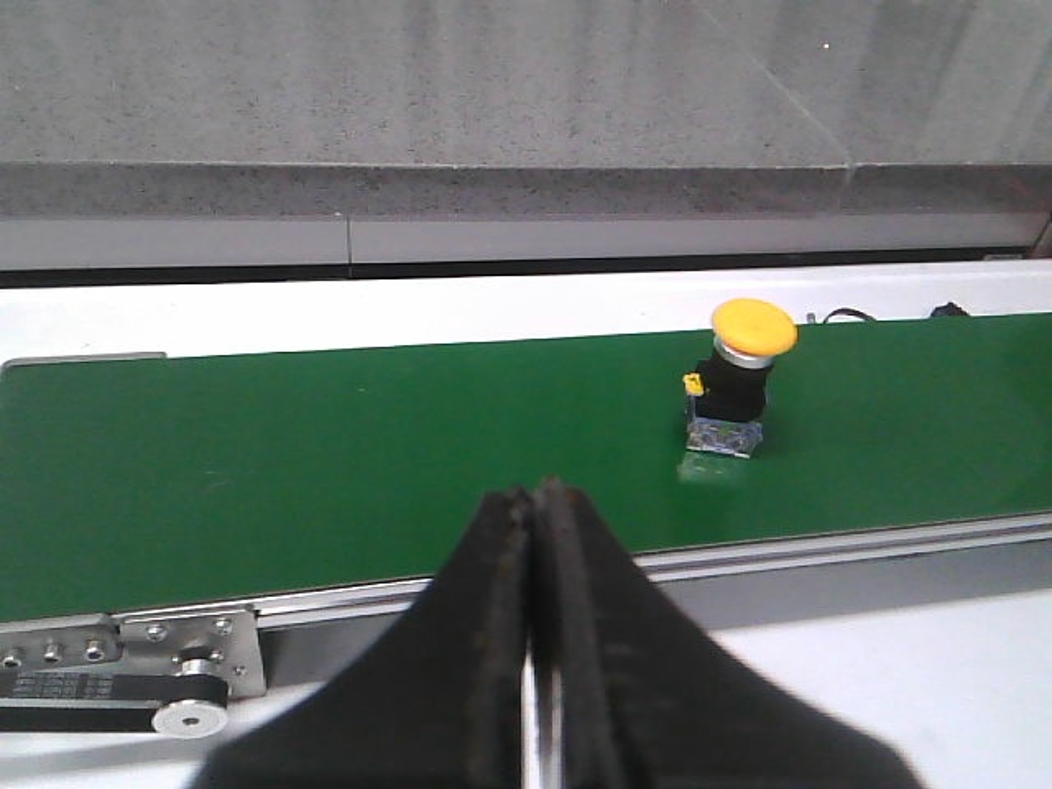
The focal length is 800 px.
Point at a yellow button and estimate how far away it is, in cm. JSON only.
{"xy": [753, 327], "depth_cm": 37.2}
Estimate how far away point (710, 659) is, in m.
0.070
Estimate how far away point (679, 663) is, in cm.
7.0
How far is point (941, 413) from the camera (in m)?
0.435
